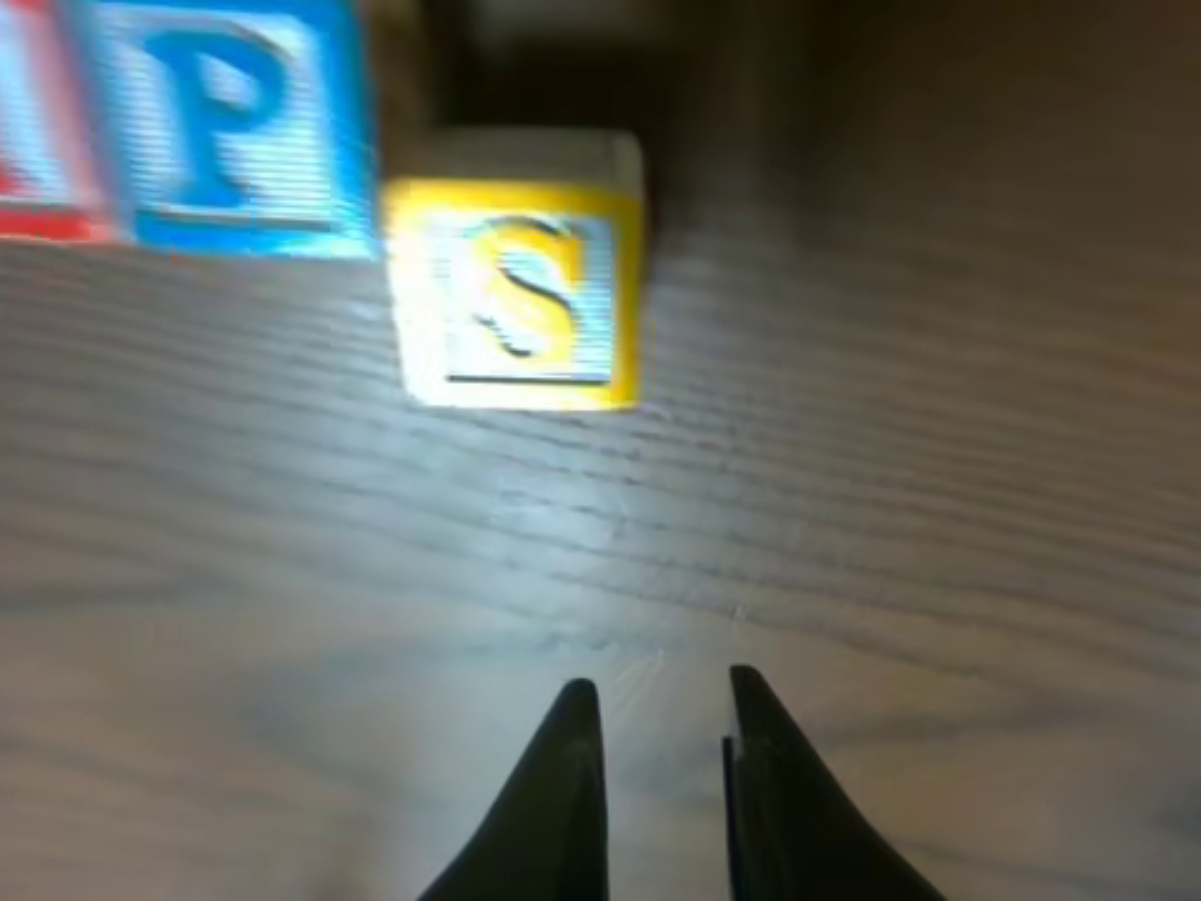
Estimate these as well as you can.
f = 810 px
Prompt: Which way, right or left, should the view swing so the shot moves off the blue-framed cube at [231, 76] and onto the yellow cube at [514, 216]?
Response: right

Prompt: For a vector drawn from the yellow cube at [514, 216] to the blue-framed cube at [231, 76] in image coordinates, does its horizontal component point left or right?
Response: left

